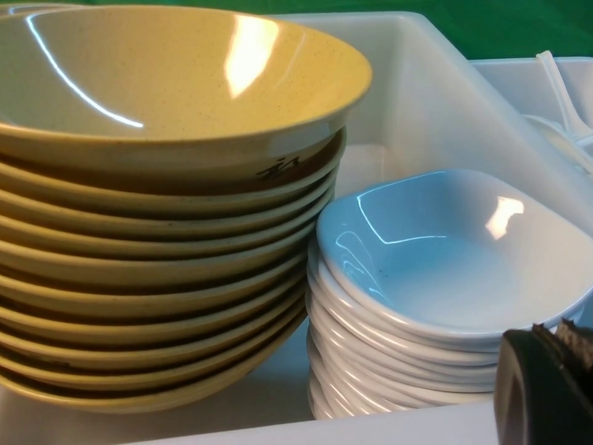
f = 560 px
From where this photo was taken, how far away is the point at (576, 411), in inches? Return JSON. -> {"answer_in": 3.2}
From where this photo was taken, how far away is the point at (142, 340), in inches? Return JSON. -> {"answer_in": 10.6}
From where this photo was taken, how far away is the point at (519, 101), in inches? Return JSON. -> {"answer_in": 25.8}
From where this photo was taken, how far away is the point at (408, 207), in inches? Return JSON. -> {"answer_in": 13.3}
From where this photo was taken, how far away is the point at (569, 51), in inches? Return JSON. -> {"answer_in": 26.1}
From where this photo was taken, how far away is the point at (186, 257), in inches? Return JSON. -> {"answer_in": 10.1}
